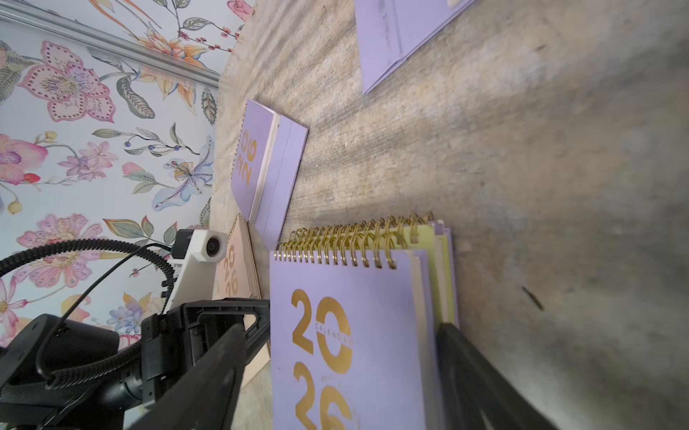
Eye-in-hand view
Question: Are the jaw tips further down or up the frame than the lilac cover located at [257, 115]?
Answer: down

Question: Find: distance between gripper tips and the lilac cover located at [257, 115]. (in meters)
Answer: 0.335

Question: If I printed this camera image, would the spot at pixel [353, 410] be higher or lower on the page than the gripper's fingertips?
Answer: lower

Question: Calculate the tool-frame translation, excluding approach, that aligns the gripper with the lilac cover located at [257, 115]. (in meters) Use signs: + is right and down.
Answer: [-0.120, -0.041]

